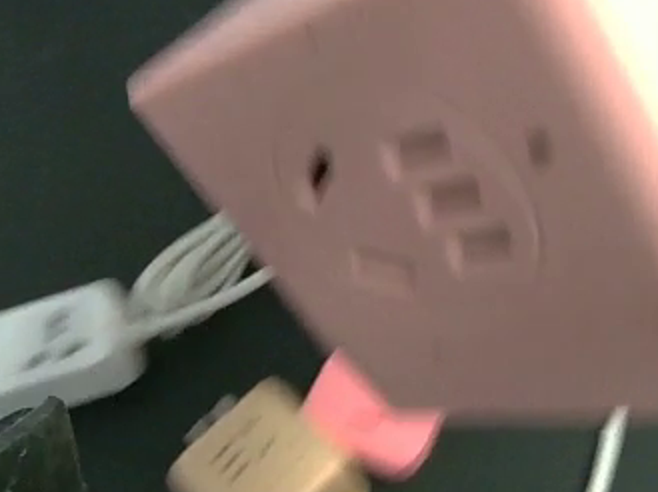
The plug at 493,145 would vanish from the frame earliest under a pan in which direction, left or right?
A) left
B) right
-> A
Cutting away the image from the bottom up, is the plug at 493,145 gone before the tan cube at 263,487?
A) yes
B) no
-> B
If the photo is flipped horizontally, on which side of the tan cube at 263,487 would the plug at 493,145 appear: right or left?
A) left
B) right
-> A
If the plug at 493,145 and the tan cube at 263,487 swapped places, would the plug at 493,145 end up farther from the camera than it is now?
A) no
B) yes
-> B
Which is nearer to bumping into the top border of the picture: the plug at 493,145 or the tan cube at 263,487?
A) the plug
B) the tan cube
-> A
